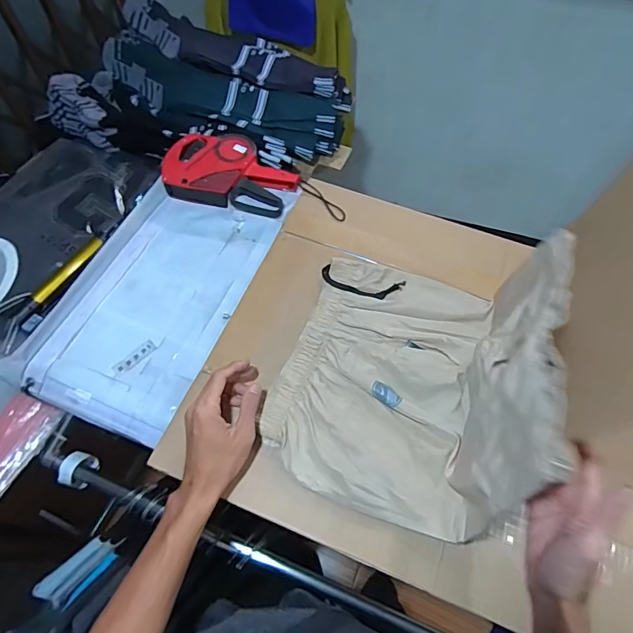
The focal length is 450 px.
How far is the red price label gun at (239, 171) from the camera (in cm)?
78.4
